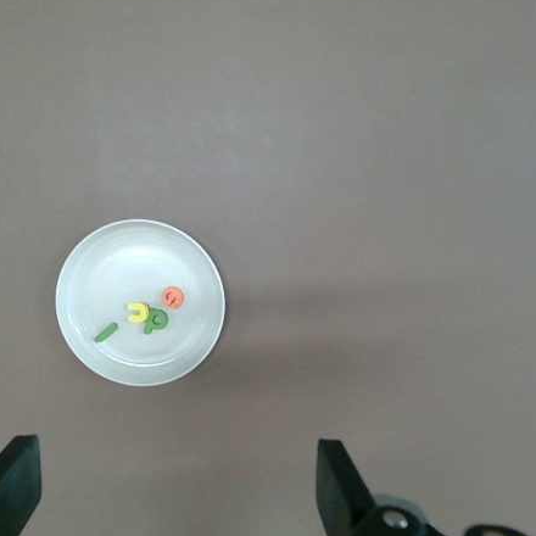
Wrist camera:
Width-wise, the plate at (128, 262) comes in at 19.8 cm.
